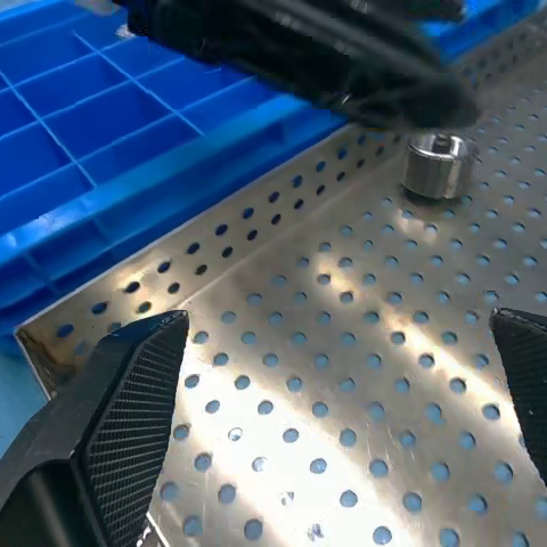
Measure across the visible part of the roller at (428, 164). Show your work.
Actual size ≈ 3.5 cm
Endpoints: (405, 160), (471, 173)
Apparent size = √((471 - 405)² + (173 - 160)²) = 67 px
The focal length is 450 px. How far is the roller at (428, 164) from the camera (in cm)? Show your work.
Depth = focal length × actual size / apparent size = 450 × 3.5 / 67 = 23.5 cm
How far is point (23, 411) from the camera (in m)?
0.20
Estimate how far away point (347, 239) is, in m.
0.23
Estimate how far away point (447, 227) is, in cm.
23.6
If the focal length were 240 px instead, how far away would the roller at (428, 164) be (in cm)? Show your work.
Depth = focal length × actual size / apparent size = 240 × 3.5 / 67 = 12.5 cm
